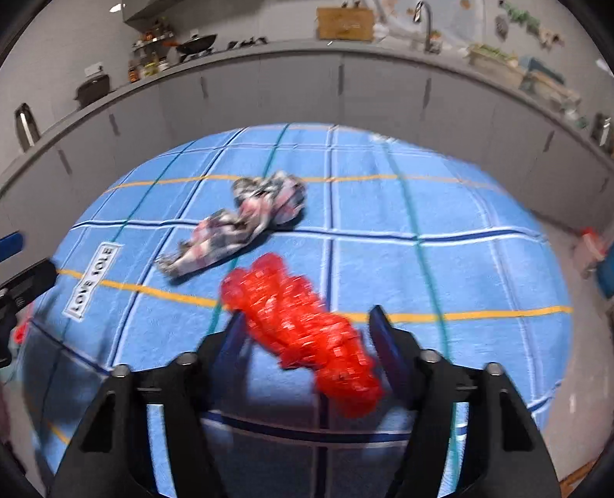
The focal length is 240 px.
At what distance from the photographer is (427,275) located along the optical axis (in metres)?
0.17

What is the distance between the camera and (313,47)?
2.780 feet

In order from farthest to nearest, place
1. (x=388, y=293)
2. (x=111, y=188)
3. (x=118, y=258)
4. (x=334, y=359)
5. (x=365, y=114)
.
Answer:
(x=365, y=114) → (x=111, y=188) → (x=118, y=258) → (x=388, y=293) → (x=334, y=359)

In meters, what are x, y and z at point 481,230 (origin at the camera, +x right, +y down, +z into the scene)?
(0.164, -0.018, 0.180)

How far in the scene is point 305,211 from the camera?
227mm

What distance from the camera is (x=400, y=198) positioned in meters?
0.22

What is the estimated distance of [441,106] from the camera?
0.90 metres

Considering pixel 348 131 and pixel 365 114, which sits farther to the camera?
pixel 365 114

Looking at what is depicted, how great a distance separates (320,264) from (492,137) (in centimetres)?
135.6

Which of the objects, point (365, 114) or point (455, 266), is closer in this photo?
point (455, 266)

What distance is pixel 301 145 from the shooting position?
0.32 metres

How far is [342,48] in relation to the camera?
2.698 feet

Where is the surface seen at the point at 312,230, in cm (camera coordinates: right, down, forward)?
(0.4, -1.6, 21.0)

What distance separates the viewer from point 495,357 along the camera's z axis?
112 millimetres

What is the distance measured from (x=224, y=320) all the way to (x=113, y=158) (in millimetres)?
1538

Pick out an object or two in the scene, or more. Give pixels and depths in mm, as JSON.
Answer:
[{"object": "red wrapper", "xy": [300, 326], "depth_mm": 117}, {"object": "blue checked cloth", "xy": [385, 198], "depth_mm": 226}, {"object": "crumpled patterned wrapper", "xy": [245, 225], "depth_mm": 185}]

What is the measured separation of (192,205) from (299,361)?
7.88 inches

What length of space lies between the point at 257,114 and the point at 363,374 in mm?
1443
